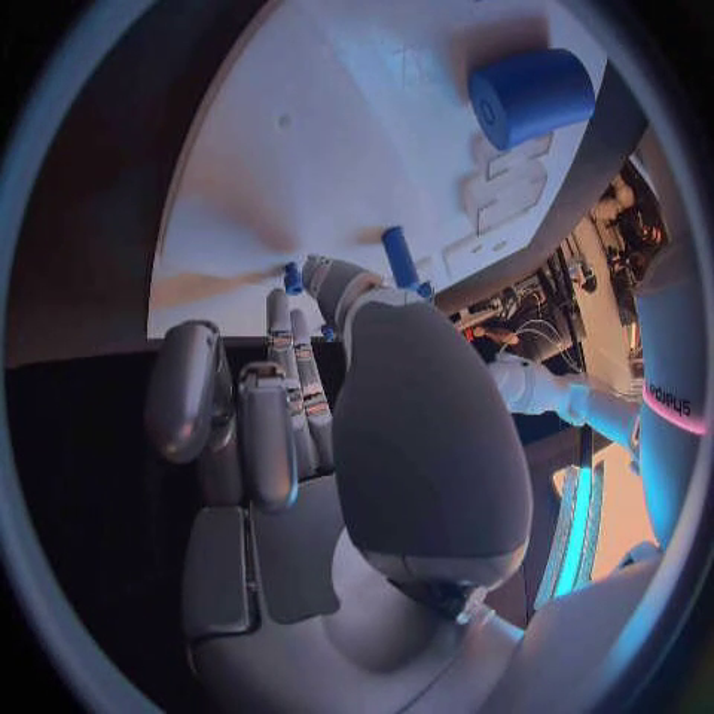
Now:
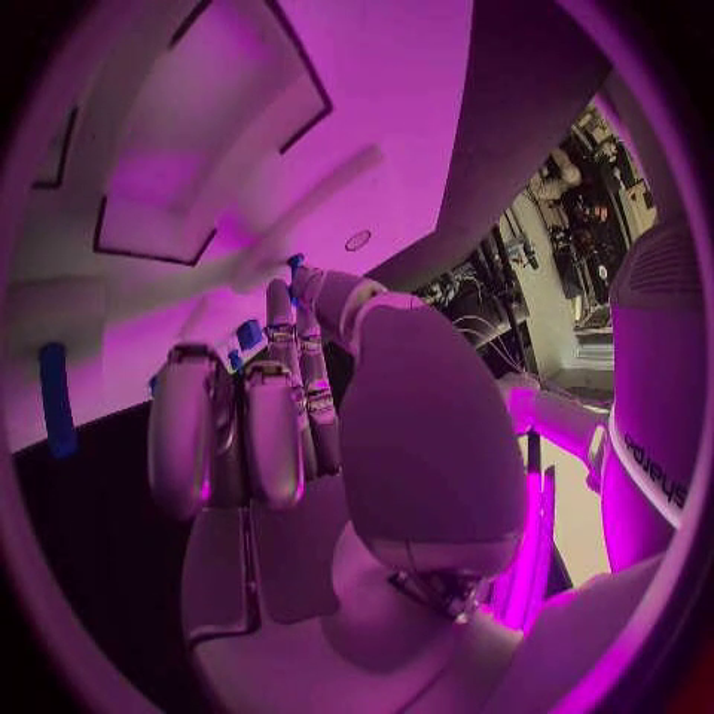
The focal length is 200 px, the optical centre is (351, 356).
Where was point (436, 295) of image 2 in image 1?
[497, 309]
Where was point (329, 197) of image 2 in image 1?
[505, 224]
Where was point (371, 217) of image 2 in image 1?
[508, 236]
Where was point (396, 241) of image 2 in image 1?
[508, 252]
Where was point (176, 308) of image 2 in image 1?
[418, 256]
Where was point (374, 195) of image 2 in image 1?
[515, 226]
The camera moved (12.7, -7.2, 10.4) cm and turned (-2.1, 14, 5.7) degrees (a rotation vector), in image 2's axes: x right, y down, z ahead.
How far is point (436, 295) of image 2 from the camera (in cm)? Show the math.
Match in image 1: (497, 309)
Lens distortion: too large to triangulate
Depth ~ 148.6 cm
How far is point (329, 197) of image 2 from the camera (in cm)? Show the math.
Match in image 1: (505, 224)
Lens distortion: too large to triangulate
Depth ~ 9.4 cm
